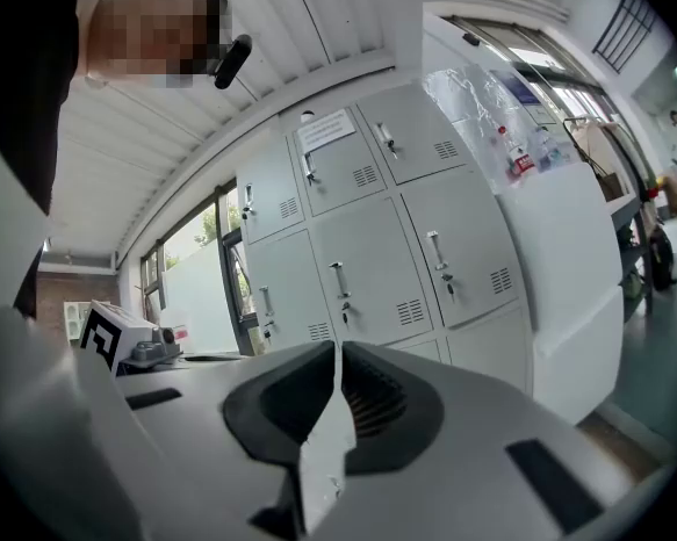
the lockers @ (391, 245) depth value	50.1cm
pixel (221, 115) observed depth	114.6cm
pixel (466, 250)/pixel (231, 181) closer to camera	pixel (466, 250)
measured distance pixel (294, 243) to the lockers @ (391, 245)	32.4cm
